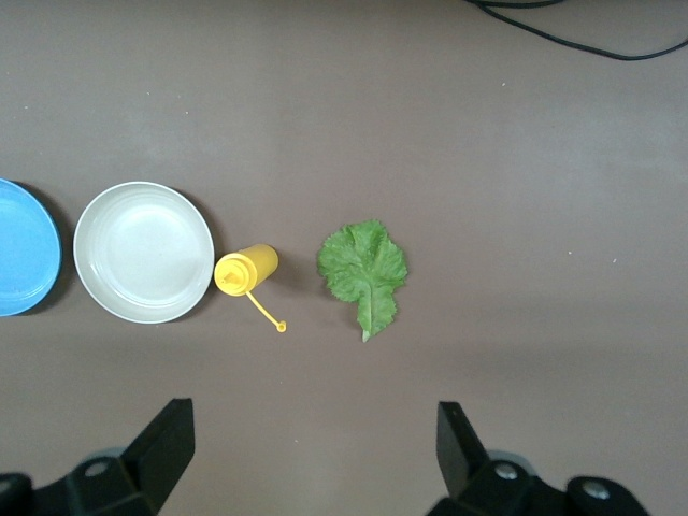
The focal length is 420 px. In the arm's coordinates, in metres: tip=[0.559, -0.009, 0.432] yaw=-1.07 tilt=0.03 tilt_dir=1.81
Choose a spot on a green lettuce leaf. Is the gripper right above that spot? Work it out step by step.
Green lettuce leaf: at (361, 263)
Going straight down, the gripper lands at: (345, 270)
Offset right in the picture ~ 0.022 m
Offset up in the picture ~ 0.009 m
Picture right, in the arm's axes = (cos(yaw), sin(yaw)) = (cos(-1.07), sin(-1.07)) = (0.480, -0.877)
Picture up, in the arm's axes = (-sin(yaw), cos(yaw)) = (0.877, 0.480)
Move = offset right * picture right + offset up * picture up = 0.022 * (0.480, -0.877) + 0.009 * (0.877, 0.480) = (0.018, -0.015) m
New position = tip + move = (0.559, -0.009) + (0.018, -0.015) = (0.577, -0.024) m
Length of the move = sqrt(0.018**2 + (-0.015)**2) = 0.023 m
Lined up (within 0.02 m)? 0.023 >= 0.02, so no
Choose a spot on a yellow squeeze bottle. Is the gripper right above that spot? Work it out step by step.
Yellow squeeze bottle: at (242, 269)
Going straight down, the gripper lands at: (345, 270)
Offset right in the picture ~ -0.107 m
Offset up in the picture ~ 0.020 m
Picture right, in the arm's axes = (cos(yaw), sin(yaw)) = (cos(-1.07), sin(-1.07)) = (0.480, -0.877)
Picture up, in the arm's axes = (-sin(yaw), cos(yaw)) = (0.877, 0.480)
Move = offset right * picture right + offset up * picture up = -0.107 * (0.480, -0.877) + 0.020 * (0.877, 0.480) = (-0.034, 0.103) m
New position = tip + move = (0.559, -0.009) + (-0.034, 0.103) = (0.525, 0.094) m
Length of the move = sqrt((-0.034)**2 + 0.103**2) = 0.108 m
Lined up (within 0.02 m)? 0.108 >= 0.02, so no
